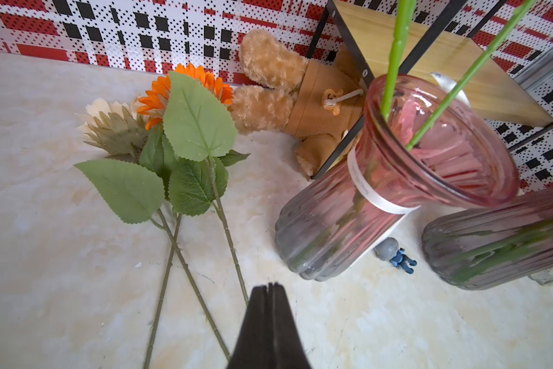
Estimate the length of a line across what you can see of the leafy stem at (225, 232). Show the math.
Actual size ≈ 15.2 cm
Edge pixels: (207, 158), (241, 291)
Size in the image = √((241 - 207)² + (291 - 158)²) = 137 px
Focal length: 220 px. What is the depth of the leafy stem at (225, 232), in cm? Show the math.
Distance from the camera = focal length × actual size / size in the image = 220 × 15.2 / 137 = 24.4 cm
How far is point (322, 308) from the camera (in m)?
0.266
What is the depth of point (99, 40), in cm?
37.6
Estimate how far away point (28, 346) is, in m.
0.189
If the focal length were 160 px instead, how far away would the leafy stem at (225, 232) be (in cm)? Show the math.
Distance from the camera = focal length × actual size / size in the image = 160 × 15.2 / 137 = 17.8 cm
